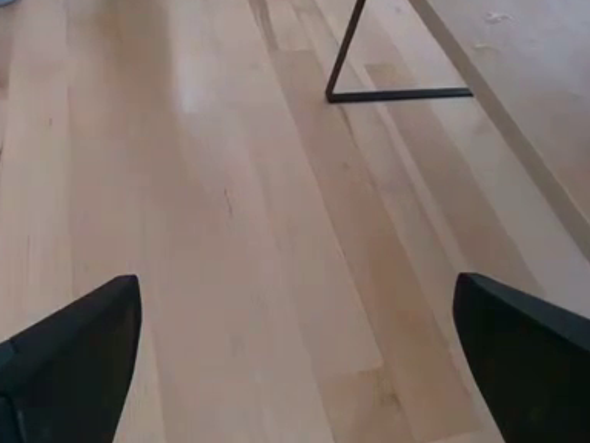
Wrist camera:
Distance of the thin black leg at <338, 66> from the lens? 43.7 centimeters
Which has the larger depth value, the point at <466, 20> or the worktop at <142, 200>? the worktop at <142, 200>
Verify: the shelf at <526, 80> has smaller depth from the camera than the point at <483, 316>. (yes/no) no
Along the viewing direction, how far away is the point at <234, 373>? 29.7 centimeters
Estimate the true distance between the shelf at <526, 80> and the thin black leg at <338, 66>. 19.0 centimeters
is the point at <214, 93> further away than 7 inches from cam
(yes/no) yes
